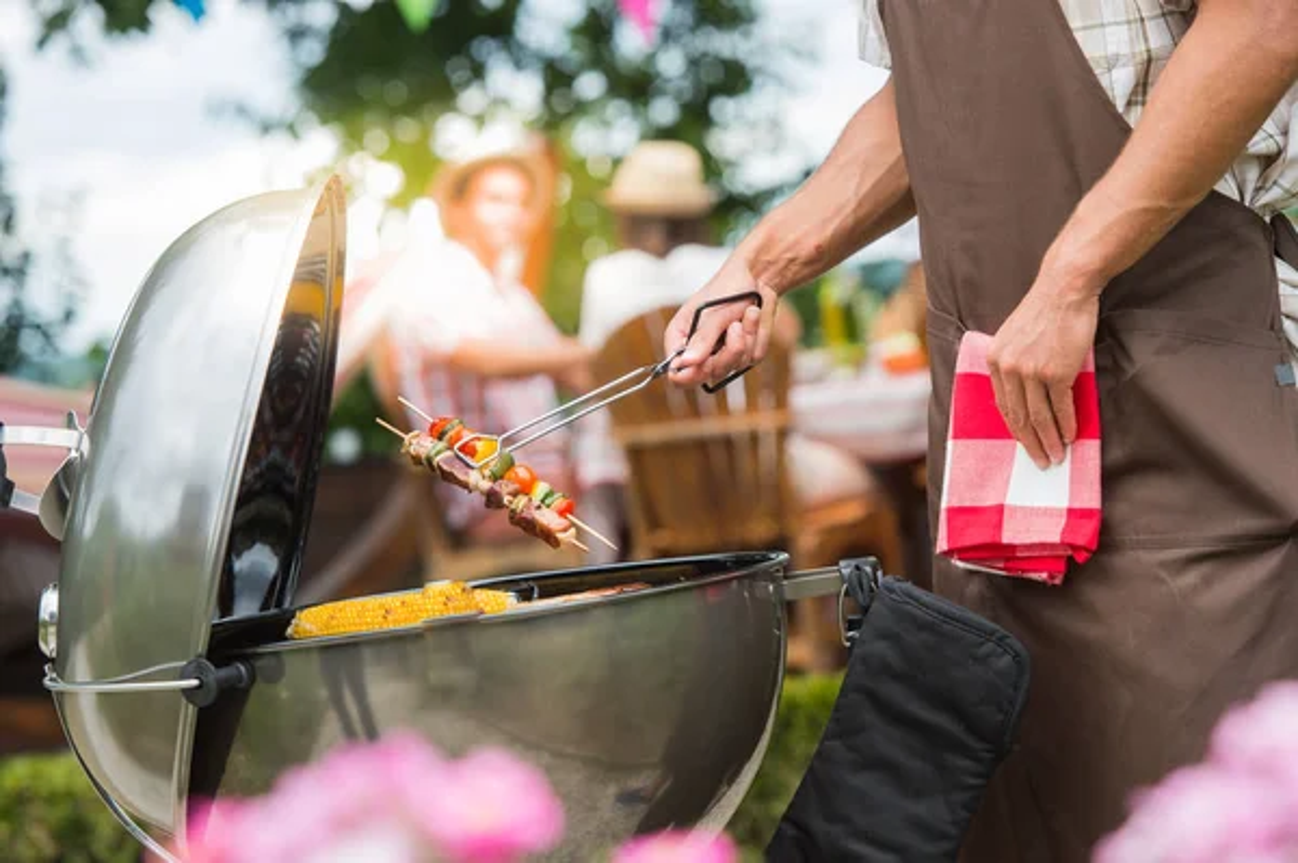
Question: I want to know how far the red and white checkered towel at pixel (1013, 485) is from the camera. (Unit: m)
Answer: 2.06 metres.

Question: The red and white checkered towel at pixel (1013, 485) less wide than 0.1 metres?
Answer: No.

Question: Counting whichever dimension is longest, which is bigger, the chrome grill lid at pixel (197, 476) or the vegetable skewer at pixel (479, 453)?
Answer: The chrome grill lid.

Question: Nearer to camera: the chrome grill lid at pixel (197, 476), or the vegetable skewer at pixel (479, 453)?
Answer: The chrome grill lid.

Question: Tell me how long the red and white checkered towel at pixel (1013, 485) is, end to end. (Unit: m)
Answer: 0.22 metres.

Question: What's the range from the camera to the corn cob at pixel (396, 611) (m)?
Answer: 2.12 metres.

